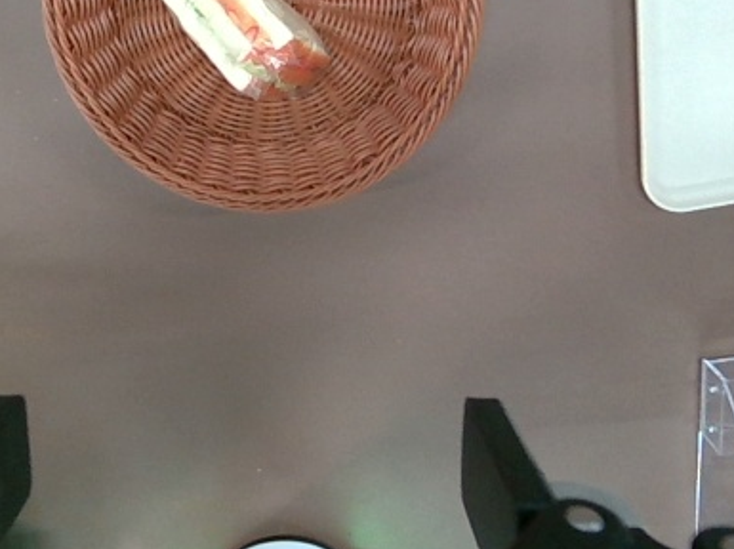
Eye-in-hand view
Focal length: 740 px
left/right distance from the fingertips to the sandwich near (233, 6)
Tell me briefly.
Just about 3.0 centimetres to the left.
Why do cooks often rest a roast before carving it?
Resting helps the meat hold on to its juices when it is cut.
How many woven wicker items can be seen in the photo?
Just one
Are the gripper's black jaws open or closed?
Open
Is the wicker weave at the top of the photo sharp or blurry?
Sharp
which way in the cam pic up or down so the jaws face the basket near (103, 69)
Tell me briefly.
It's up.
Tell me if the basket near (103, 69) is further right than the fingers. Reply YES or NO.
NO
